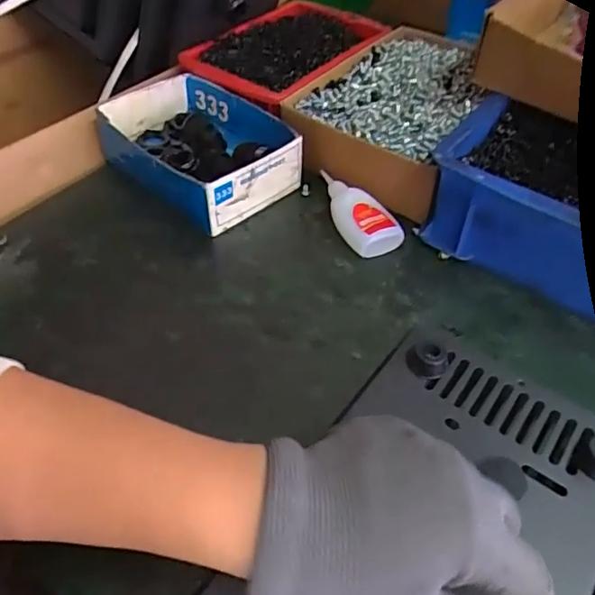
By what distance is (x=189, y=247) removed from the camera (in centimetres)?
44.0

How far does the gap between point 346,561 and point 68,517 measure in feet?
0.380

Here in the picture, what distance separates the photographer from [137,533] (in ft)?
0.750

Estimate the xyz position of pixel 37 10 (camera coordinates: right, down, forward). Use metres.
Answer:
(-0.291, -0.321, 0.626)

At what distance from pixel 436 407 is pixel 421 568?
5.59 inches

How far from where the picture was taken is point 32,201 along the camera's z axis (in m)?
0.490

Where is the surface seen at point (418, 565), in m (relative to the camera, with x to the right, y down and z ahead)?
(0.045, 0.099, 0.207)

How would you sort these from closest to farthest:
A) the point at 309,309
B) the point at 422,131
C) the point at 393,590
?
the point at 393,590 → the point at 309,309 → the point at 422,131

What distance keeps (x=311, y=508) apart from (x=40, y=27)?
65.1 cm

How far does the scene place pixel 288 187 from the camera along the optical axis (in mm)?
488

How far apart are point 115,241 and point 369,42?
0.332 metres

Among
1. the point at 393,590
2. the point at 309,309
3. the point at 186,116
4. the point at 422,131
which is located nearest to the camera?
the point at 393,590

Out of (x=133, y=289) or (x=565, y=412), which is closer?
(x=565, y=412)

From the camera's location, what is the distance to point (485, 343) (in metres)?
0.390

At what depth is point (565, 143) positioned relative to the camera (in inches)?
17.80

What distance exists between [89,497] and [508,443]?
9.04 inches

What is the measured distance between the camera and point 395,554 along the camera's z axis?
0.208 m

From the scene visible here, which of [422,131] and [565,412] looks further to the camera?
[422,131]

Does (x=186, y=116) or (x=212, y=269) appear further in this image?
(x=186, y=116)

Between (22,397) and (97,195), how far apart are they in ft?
0.971

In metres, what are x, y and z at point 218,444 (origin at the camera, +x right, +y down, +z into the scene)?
(-0.034, 0.064, 0.242)

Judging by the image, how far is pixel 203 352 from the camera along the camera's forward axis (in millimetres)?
390

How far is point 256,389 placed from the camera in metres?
0.370
